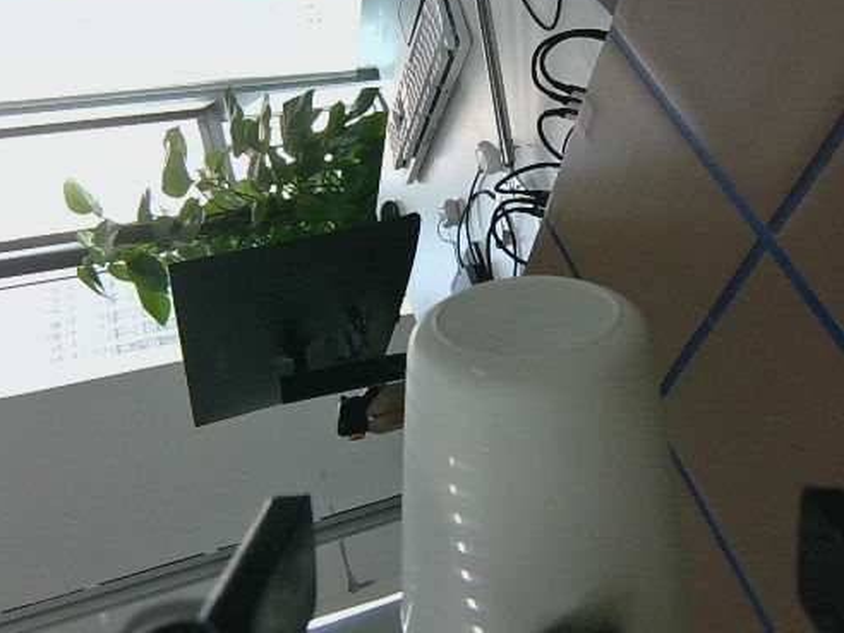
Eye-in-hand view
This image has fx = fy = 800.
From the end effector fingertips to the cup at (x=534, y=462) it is 34mm.
